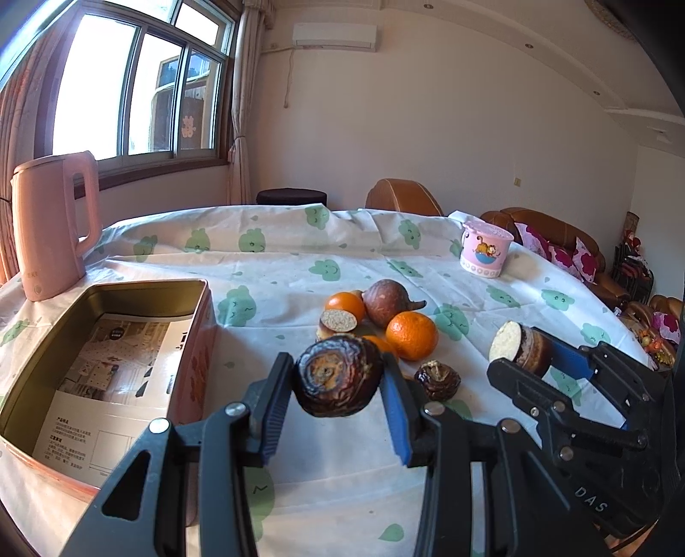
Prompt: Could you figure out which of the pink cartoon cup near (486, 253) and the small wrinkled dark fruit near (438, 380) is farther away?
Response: the pink cartoon cup

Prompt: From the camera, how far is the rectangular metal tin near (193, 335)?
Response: 16.3 cm

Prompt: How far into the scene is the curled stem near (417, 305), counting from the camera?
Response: 25.2 cm

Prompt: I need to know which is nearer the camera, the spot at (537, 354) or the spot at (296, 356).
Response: the spot at (537, 354)

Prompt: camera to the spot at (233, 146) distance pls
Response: 194.4 cm

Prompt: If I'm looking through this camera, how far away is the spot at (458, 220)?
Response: 55.9 cm

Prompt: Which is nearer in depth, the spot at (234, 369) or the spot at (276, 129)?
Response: the spot at (234, 369)

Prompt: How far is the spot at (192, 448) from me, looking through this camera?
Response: 6.3 cm

